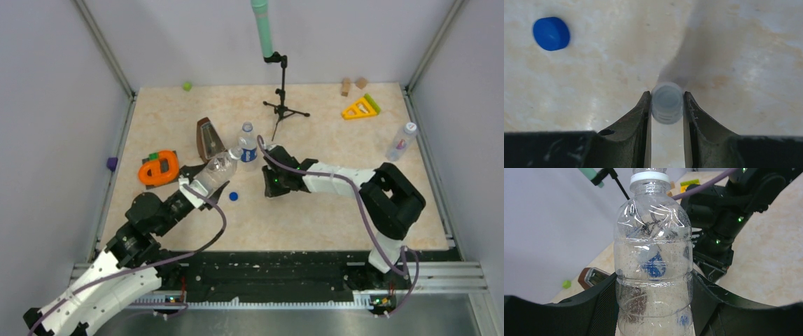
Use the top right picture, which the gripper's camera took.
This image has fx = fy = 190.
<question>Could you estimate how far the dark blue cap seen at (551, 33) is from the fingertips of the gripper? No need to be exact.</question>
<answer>~12 cm.</answer>
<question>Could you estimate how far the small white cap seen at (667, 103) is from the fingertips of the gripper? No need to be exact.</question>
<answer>~1 cm.</answer>
